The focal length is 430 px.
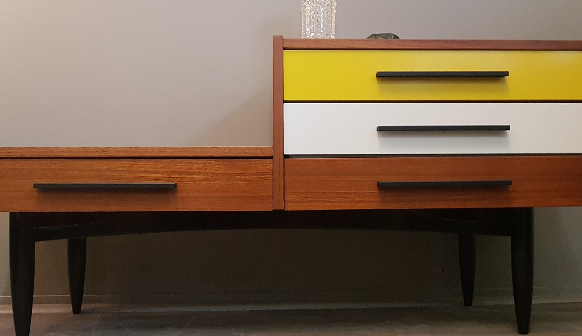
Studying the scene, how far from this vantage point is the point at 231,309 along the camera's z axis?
1.30 metres

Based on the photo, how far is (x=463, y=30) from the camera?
1.43 m

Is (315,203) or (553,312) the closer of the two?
(315,203)

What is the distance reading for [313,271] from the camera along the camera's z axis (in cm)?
136

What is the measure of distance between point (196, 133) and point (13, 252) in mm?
604

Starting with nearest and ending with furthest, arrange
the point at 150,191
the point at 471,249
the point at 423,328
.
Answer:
the point at 150,191
the point at 423,328
the point at 471,249

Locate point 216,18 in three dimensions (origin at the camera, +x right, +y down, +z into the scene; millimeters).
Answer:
(-242, -483, 1376)

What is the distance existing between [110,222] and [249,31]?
74cm

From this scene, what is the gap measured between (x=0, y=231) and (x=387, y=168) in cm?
121

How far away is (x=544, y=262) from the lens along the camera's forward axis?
4.70ft

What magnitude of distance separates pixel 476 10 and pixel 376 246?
847 millimetres

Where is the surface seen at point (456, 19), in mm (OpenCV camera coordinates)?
(545, -490, 1435)

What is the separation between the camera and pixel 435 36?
1.43m

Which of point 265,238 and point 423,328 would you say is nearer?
point 423,328

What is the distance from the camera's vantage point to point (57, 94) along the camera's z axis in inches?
52.3

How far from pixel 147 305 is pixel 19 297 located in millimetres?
427

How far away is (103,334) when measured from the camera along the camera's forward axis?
105cm

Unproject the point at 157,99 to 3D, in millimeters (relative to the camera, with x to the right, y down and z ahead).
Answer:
(-426, -220, 1345)

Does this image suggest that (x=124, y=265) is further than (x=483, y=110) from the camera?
Yes

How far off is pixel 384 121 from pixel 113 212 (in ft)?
2.22

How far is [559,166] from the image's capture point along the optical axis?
0.94m

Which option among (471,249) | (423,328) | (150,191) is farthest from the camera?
(471,249)

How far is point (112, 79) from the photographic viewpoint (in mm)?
1343
